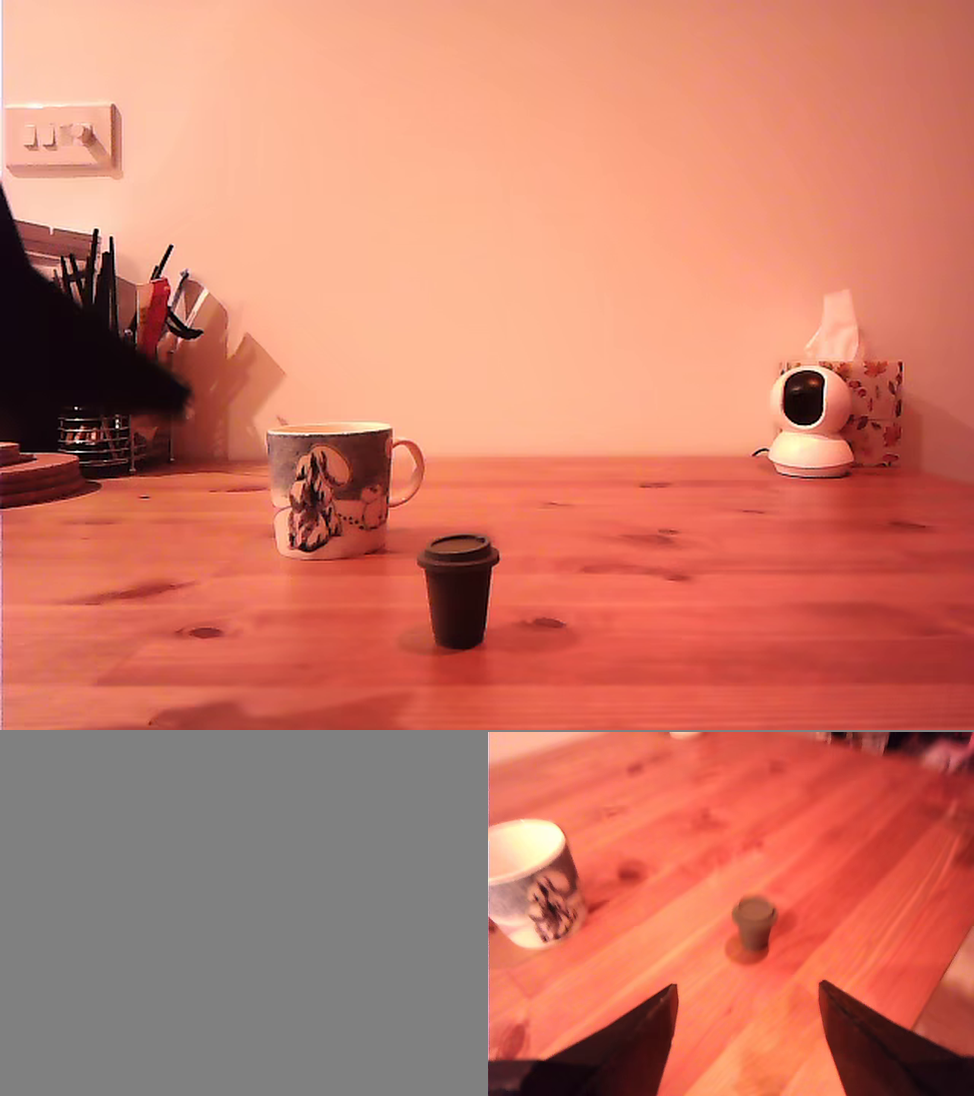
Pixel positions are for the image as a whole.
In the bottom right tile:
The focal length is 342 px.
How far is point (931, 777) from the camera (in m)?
0.503
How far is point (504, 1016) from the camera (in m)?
0.252
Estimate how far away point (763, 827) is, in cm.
42.5
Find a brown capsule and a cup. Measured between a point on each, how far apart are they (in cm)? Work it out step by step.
Brown capsule: at (754, 922), depth: about 25.6 cm
Cup: at (530, 884), depth: about 25.0 cm
Offset across the image: about 16.5 cm
Depth offset = 25.6 - 25.0 = 0.6 cm
Total distance = sqrt(offset across the image^2 + depth offset^2) = sqrt(16.5^2 + 0.6^2) = 16.5 cm
